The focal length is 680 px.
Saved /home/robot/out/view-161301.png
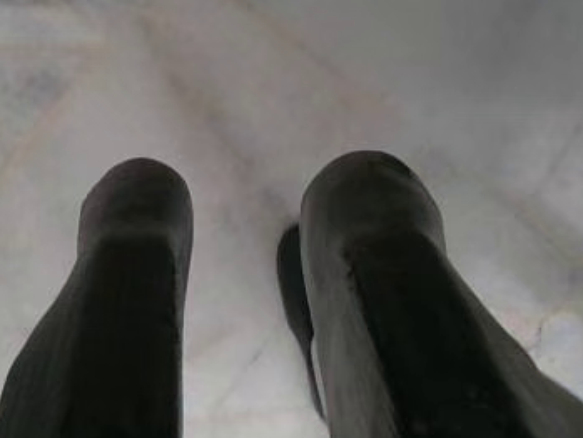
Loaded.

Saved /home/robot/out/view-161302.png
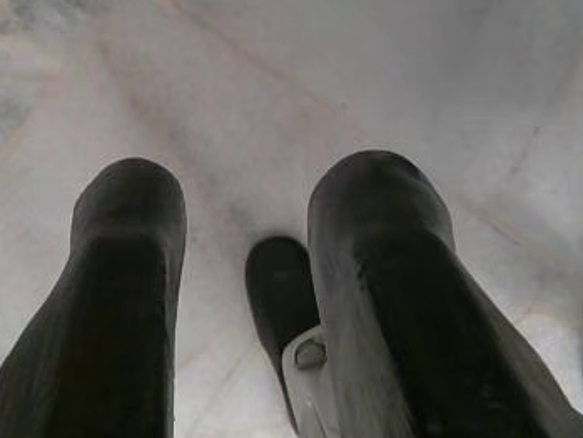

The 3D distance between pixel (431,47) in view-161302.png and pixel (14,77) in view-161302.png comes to 0.389 metres.
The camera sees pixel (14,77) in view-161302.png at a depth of 0.602 metres.
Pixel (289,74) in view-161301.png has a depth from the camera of 0.617 metres.
